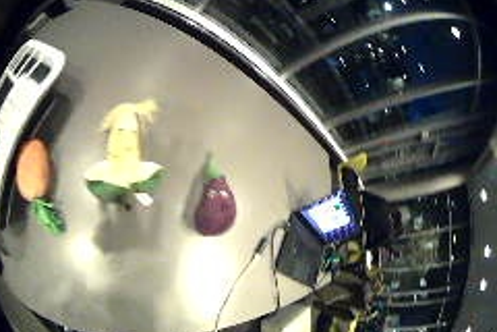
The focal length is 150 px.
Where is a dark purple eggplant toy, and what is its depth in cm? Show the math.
Location: (216, 210)
Endpoints: (201, 196), (232, 196)
Size in the image = 232 - 201 = 31 px
Actual size ≈ 7.1 cm
Distance from the camera = focal length * actual size / size in the image = 150 * 7.1 / 31 = 34.4 cm
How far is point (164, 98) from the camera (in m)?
0.345
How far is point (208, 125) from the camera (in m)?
0.437
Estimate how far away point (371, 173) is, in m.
3.934
